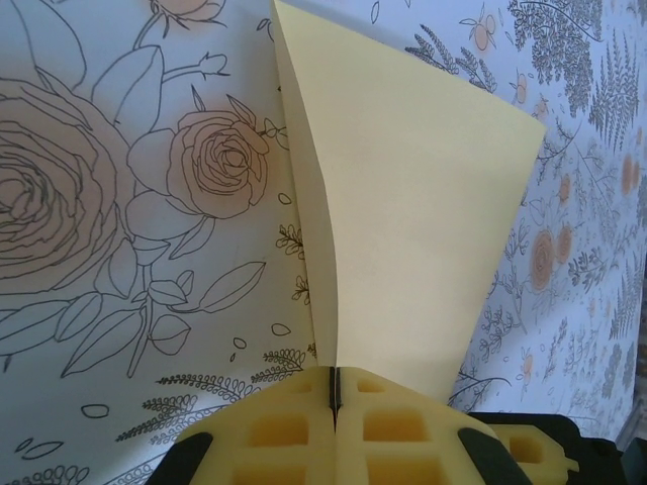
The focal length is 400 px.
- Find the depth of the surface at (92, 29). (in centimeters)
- 7.5 centimeters
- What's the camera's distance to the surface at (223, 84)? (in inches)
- 3.7 inches
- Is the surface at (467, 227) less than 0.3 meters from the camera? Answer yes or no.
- yes
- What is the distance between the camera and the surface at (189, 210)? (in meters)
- 0.091 meters
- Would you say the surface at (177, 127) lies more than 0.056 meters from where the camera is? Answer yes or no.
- yes
